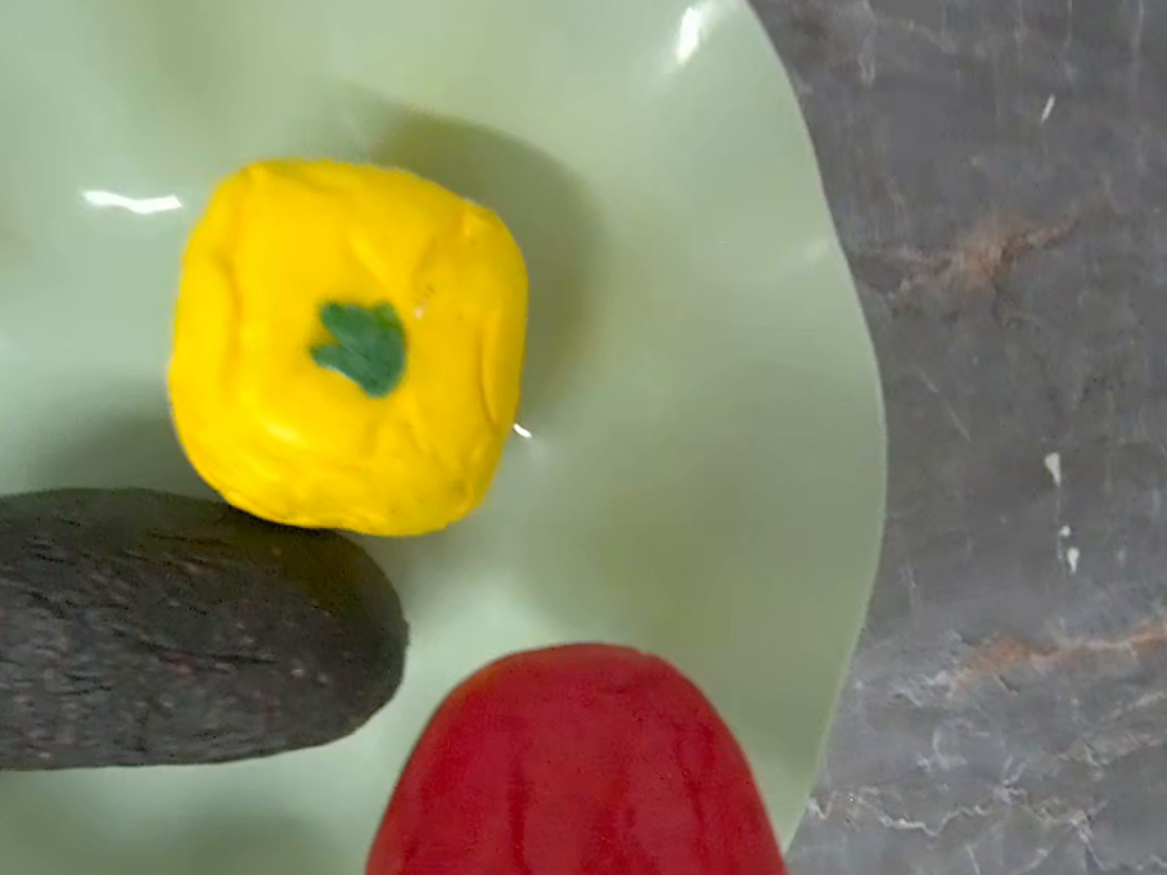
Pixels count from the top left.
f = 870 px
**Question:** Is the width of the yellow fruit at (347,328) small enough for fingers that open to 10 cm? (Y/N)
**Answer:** Y.

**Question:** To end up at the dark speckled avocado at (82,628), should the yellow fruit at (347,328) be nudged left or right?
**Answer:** Left.

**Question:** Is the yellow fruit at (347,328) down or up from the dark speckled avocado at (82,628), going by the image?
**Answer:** Up.

